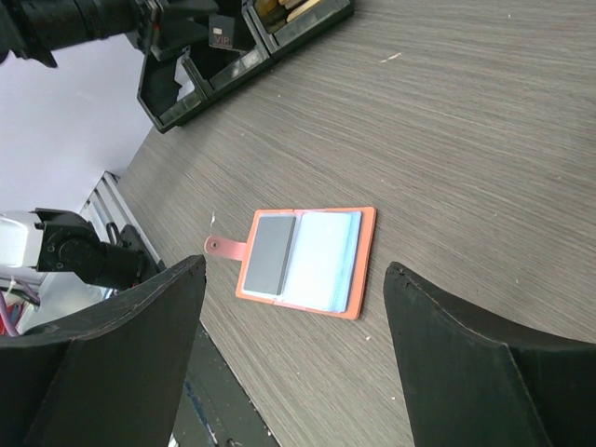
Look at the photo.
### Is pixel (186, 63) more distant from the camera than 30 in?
No

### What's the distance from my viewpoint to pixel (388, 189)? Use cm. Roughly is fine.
34 cm

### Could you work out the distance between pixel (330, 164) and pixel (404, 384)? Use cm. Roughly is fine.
30 cm

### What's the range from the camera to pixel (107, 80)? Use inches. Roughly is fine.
26 in

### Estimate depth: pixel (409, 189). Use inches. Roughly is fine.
13 in

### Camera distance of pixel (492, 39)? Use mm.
327 mm

